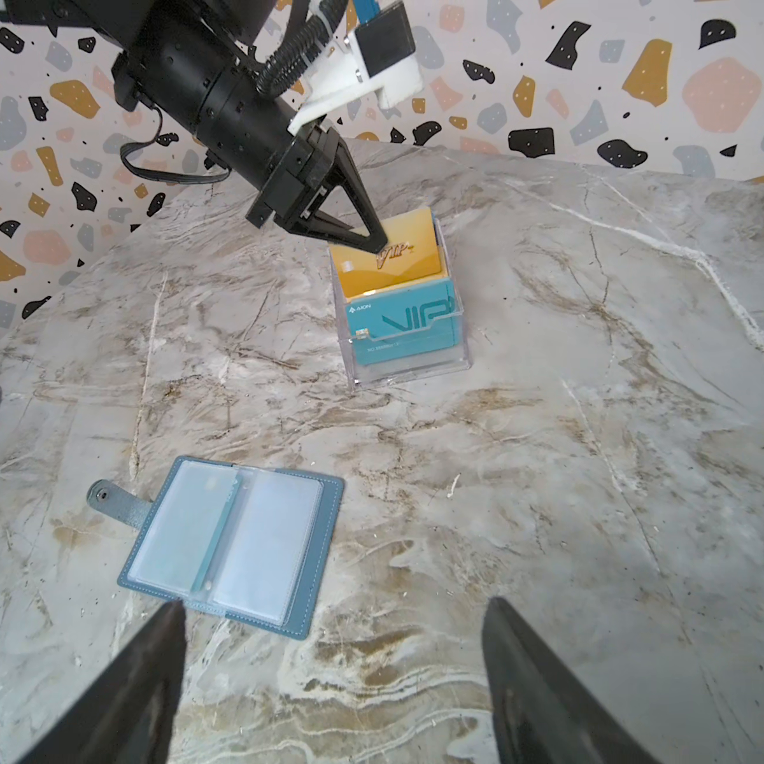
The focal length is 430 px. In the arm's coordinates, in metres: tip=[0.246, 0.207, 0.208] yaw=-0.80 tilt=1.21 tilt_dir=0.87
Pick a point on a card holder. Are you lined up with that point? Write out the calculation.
Card holder: pixel (235, 549)
Going straight down, the gripper lands at: (420, 717)
Offset right in the image ≈ -0.116 m
Offset up in the image ≈ 0.093 m
Image right, in the arm's axes = (cos(yaw), sin(yaw)) = (cos(-0.80), sin(-0.80)) = (0.697, -0.717)
Image up, in the arm's axes = (-sin(yaw), cos(yaw)) = (0.717, 0.697)
Move = offset right × image right + offset up × image up = -0.116 × (0.697, -0.717) + 0.093 × (0.717, 0.697) = (-0.014, 0.148) m
Target = tip + move = (0.246, 0.207) + (-0.014, 0.148) = (0.232, 0.355) m
Length of the move = √((-0.014)² + 0.148²) = 0.149 m
Lined up (within 0.02 m)? 0.149 ≥ 0.02, so no
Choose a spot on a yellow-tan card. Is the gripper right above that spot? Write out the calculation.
Yellow-tan card: pixel (396, 268)
Going straight down, the gripper lands at: (420, 717)
Offset right in the image ≈ 0.027 m (as if seen from straight overhead; perspective puts the point's pixel left of the landing spot)
Offset up in the image ≈ 0.283 m
Image right, in the arm's axes = (cos(yaw), sin(yaw)) = (cos(-0.80), sin(-0.80)) = (0.697, -0.717)
Image up, in the arm's axes = (-sin(yaw), cos(yaw)) = (0.717, 0.697)
Move = offset right × image right + offset up × image up = 0.027 × (0.697, -0.717) + 0.283 × (0.717, 0.697) = (0.222, 0.178) m
Target = tip + move = (0.246, 0.207) + (0.222, 0.178) = (0.468, 0.385) m
Length of the move = √(0.222² + 0.178²) = 0.285 m
Lined up (within 0.02 m)? 0.285 ≥ 0.02, so no
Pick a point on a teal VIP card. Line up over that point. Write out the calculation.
Teal VIP card: pixel (407, 323)
Going straight down, the gripper lands at: (420, 717)
Offset right in the image ≈ 0.029 m (as if seen from straight overhead; perspective puts the point's pixel left of the landing spot)
Offset up in the image ≈ 0.247 m
Image right, in the arm's axes = (cos(yaw), sin(yaw)) = (cos(-0.80), sin(-0.80)) = (0.697, -0.717)
Image up, in the arm's axes = (-sin(yaw), cos(yaw)) = (0.717, 0.697)
Move = offset right × image right + offset up × image up = 0.029 × (0.697, -0.717) + 0.247 × (0.717, 0.697) = (0.197, 0.151) m
Target = tip + move = (0.246, 0.207) + (0.197, 0.151) = (0.443, 0.358) m
Length of the move = √(0.197² + 0.151²) = 0.248 m
Lined up to begin with (within 0.02 m)? 0.248 ≥ 0.02, so no
